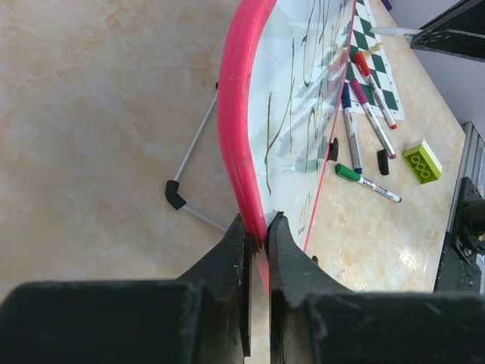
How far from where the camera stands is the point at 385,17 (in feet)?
2.203

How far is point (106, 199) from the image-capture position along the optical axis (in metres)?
0.254

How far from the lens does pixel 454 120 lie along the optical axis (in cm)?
73.9

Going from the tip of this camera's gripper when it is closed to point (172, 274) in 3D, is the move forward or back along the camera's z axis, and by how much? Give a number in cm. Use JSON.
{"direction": "forward", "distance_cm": 11.7}

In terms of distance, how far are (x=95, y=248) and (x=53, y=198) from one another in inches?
1.79

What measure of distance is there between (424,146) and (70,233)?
1.729ft

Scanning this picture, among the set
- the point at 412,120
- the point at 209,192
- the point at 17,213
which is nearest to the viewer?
the point at 17,213

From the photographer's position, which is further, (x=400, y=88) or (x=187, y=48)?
(x=400, y=88)

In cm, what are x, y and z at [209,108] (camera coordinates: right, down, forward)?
(-3.3, -7.5, 33.4)

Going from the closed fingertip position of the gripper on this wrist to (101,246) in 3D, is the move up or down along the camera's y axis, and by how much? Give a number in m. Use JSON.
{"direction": "down", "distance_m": 0.027}

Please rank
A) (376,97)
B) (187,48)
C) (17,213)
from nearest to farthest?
1. (17,213)
2. (187,48)
3. (376,97)

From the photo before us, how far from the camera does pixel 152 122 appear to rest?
0.295 meters

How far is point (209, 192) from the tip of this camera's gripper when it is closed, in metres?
0.161

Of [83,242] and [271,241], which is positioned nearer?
[271,241]

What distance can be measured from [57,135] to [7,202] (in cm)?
5.8

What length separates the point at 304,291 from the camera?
7.3 centimetres

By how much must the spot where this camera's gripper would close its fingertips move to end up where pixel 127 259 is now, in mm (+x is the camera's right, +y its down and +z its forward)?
(-94, 39, 102)

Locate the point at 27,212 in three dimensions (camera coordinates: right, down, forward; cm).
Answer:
(-14.3, 2.0, 22.4)

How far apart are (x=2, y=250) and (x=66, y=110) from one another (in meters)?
0.109

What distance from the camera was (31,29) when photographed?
0.259 metres

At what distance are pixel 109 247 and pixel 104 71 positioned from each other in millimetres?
148

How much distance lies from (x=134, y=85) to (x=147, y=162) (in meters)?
0.072

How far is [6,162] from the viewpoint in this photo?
22.4 cm

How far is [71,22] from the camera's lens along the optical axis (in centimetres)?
27.9

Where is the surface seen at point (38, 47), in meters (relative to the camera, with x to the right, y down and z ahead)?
(-0.157, -0.104, 0.258)

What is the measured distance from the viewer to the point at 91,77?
27.4cm

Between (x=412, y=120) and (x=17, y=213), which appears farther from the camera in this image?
(x=412, y=120)
